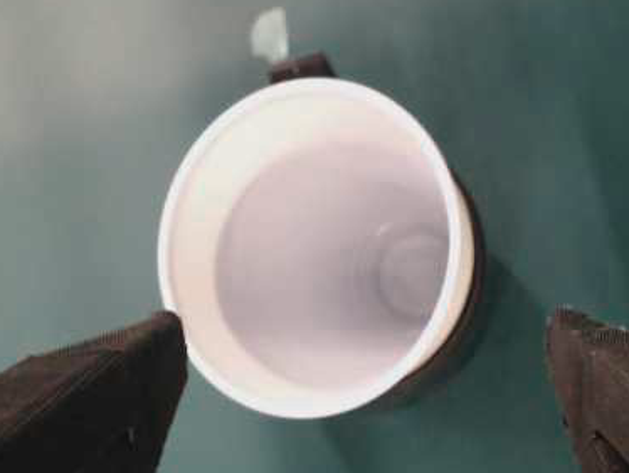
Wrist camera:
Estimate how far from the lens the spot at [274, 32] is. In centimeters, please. 38 cm
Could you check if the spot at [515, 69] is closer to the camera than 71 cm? Yes
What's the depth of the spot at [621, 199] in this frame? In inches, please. 14 in
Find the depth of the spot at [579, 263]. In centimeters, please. 34 cm
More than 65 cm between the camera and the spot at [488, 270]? No
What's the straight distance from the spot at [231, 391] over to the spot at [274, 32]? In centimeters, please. 16 cm
